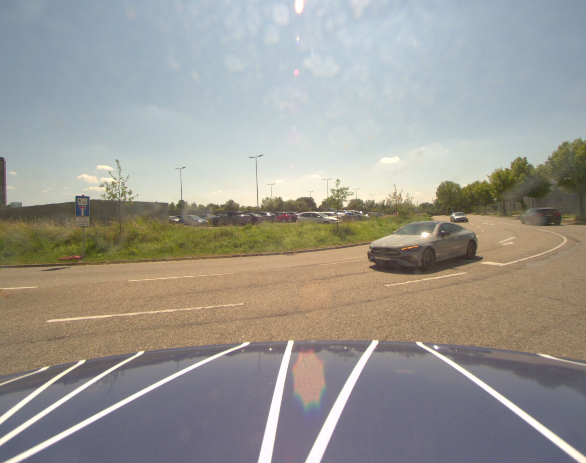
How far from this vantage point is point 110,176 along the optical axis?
521 inches

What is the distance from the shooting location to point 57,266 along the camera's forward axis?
10743mm

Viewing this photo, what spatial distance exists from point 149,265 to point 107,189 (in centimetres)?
532

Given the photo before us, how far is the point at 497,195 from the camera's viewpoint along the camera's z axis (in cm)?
4671

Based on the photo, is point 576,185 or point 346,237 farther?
point 576,185

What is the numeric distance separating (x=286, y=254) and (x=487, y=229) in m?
20.9

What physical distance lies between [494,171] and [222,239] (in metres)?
54.6

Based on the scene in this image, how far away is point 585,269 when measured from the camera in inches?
291

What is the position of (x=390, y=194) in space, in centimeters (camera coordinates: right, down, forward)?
(1159, -446, 2965)

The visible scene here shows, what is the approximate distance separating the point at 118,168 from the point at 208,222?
1606cm

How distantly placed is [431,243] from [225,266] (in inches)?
293

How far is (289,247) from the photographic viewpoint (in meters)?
13.8

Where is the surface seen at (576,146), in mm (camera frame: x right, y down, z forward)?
(26459, -7925, 23084)

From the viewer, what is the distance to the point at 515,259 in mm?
9450

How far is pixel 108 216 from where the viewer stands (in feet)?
55.5

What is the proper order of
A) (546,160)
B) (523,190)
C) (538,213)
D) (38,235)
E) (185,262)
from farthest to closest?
(523,190), (546,160), (538,213), (38,235), (185,262)

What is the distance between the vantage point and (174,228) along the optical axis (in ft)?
51.7

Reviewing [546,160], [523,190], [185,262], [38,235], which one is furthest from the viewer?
[523,190]

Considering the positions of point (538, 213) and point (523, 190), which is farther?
point (523, 190)

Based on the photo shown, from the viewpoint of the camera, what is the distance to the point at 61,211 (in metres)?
18.2

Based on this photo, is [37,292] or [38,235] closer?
[37,292]

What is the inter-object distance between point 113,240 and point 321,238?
451 inches

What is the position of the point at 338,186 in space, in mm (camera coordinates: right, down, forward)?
(3297, -3291, 17934)
